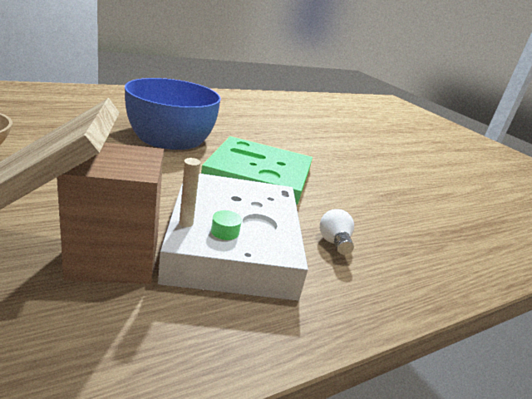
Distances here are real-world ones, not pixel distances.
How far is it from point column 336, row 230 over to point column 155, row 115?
28 centimetres
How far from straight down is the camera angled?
62°
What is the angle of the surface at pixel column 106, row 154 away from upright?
90°
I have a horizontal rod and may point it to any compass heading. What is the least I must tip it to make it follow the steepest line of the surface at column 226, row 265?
90°
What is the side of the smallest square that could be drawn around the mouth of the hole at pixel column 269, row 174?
3 centimetres
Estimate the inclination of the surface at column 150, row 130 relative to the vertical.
17°
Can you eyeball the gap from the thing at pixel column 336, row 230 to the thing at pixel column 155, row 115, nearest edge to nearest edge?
22 centimetres
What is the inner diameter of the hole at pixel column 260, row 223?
3 centimetres
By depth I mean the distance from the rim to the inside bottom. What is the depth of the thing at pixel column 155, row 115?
6 centimetres
